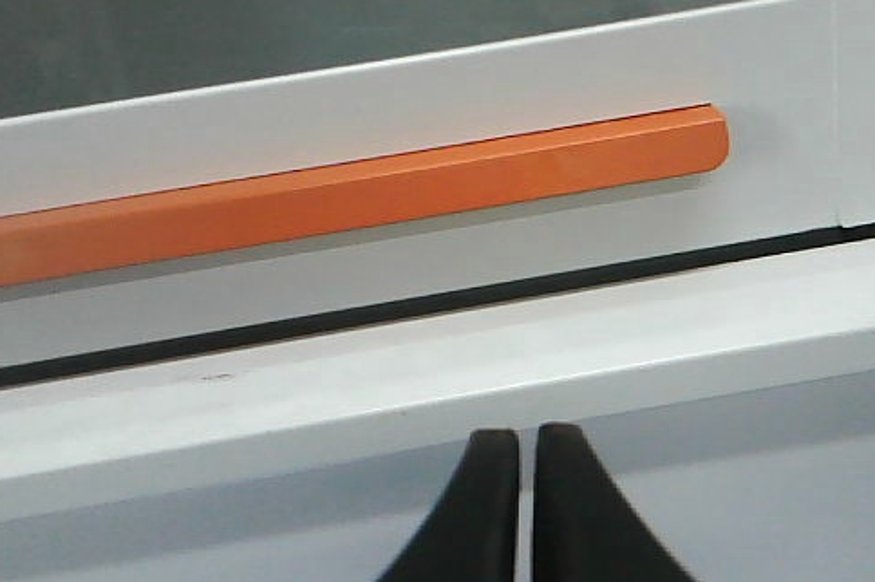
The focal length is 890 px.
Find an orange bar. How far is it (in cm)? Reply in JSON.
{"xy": [47, 244], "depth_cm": 35.3}
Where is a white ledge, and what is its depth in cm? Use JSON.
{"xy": [839, 309], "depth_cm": 36.7}
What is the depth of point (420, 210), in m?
0.36
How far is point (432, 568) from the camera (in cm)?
8.2
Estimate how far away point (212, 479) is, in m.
0.35
